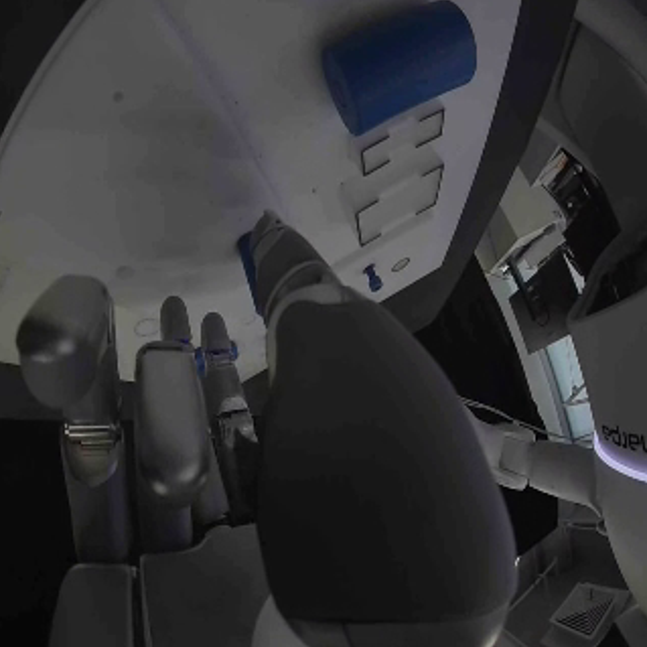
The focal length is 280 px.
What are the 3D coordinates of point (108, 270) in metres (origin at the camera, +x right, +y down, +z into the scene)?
(-0.107, -0.025, 0.110)

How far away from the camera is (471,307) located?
1428 millimetres

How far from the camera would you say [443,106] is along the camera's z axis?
14.8 cm

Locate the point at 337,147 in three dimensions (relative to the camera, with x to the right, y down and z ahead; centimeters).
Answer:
(1.0, -8.0, 14.5)

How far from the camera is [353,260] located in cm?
25.4

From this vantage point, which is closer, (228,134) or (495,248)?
(228,134)

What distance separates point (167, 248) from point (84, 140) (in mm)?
65

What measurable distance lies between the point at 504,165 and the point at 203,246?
0.298 meters

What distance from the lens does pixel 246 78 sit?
0.303 ft

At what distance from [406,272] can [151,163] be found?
1.025 feet

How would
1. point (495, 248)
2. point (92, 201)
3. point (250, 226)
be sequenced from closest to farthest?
point (92, 201), point (250, 226), point (495, 248)

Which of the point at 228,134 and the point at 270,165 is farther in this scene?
the point at 270,165

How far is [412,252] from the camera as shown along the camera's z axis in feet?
0.985

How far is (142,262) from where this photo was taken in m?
0.121

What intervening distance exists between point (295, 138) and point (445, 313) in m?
1.459

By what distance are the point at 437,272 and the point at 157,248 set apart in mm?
410

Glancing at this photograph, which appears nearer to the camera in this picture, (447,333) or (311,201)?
(311,201)

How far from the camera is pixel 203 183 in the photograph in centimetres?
10.9

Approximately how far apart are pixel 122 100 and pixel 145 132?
14 mm

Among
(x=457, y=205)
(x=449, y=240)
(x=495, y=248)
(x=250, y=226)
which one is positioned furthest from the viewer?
(x=495, y=248)

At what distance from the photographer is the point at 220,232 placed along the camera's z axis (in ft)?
0.452

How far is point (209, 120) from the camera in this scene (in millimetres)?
90

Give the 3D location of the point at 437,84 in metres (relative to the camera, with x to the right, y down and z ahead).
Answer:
(0.048, -0.078, 0.094)
